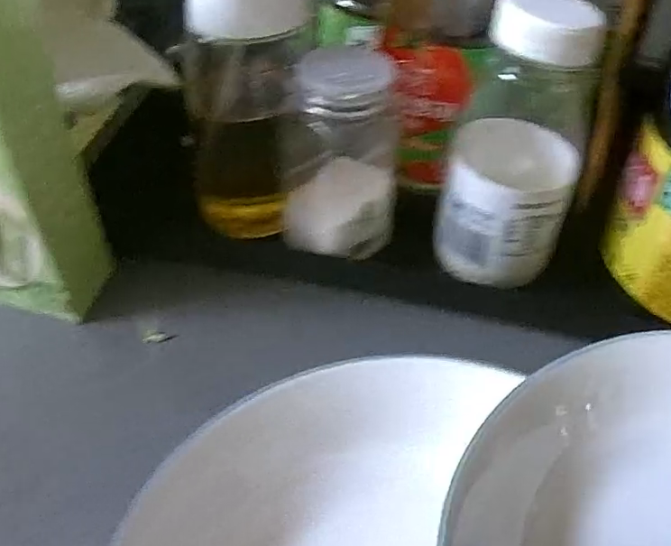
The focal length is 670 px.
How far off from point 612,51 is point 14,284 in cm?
28.4

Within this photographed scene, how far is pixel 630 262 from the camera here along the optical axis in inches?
10.94

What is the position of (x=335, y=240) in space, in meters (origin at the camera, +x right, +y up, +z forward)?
(0.000, 0.015, 0.302)

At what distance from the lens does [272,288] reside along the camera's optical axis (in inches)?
12.40

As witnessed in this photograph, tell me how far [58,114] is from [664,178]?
0.246 meters

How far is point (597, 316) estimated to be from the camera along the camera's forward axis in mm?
287

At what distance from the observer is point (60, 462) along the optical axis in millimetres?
256

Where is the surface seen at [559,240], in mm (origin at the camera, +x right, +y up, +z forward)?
(107, 18, 312)

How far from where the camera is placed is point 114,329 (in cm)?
30.2

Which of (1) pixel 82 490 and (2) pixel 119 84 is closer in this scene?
(1) pixel 82 490

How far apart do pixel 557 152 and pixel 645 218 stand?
0.048 metres

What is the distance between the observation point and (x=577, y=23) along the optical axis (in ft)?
0.729

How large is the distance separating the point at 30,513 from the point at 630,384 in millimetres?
230

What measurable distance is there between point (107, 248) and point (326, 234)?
10.8 cm

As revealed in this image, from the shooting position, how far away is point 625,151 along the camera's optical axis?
0.973ft

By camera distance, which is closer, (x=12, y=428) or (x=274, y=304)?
(x=12, y=428)

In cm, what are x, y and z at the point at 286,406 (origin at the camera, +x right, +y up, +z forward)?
(-1.8, -4.6, 23.2)

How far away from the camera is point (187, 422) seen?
0.268 metres

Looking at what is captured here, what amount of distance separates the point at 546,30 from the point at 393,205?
12.5 centimetres

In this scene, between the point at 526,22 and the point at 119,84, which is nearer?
the point at 526,22

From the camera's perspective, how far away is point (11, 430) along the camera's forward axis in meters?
0.266

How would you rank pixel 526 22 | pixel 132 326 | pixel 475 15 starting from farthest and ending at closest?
1. pixel 132 326
2. pixel 475 15
3. pixel 526 22

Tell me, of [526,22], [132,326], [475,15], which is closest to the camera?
[526,22]
